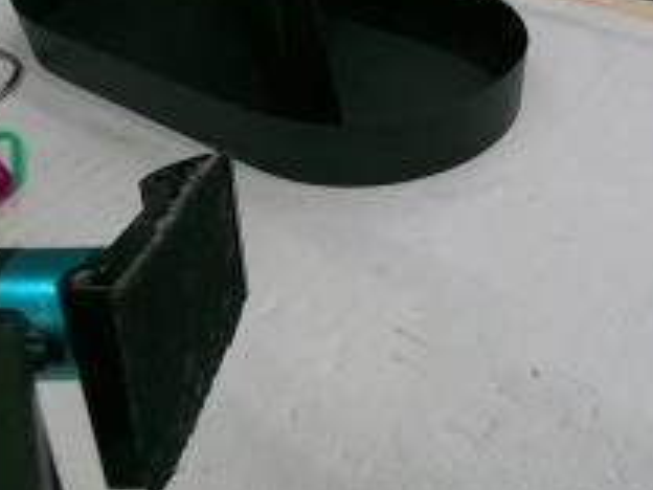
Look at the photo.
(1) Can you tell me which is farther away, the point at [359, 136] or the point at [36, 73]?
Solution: the point at [36, 73]
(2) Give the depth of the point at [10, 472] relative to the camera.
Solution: 59 millimeters
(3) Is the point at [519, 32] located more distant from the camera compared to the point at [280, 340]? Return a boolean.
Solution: true
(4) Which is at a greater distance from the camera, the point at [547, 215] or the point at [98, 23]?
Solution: the point at [98, 23]
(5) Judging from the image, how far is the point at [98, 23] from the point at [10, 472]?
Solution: 401 millimeters
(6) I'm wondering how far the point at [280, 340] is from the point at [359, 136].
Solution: 86 millimeters
